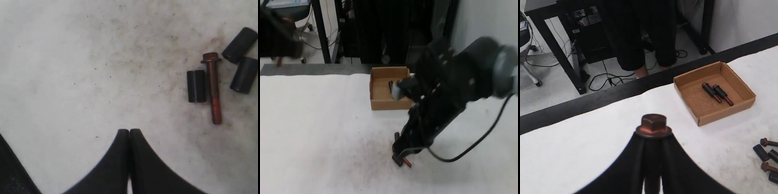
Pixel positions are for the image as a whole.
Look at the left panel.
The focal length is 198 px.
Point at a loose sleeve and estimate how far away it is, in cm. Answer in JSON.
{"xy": [196, 85], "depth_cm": 20.7}
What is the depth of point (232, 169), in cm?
20.5
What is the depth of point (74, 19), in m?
0.282
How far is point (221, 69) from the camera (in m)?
0.212
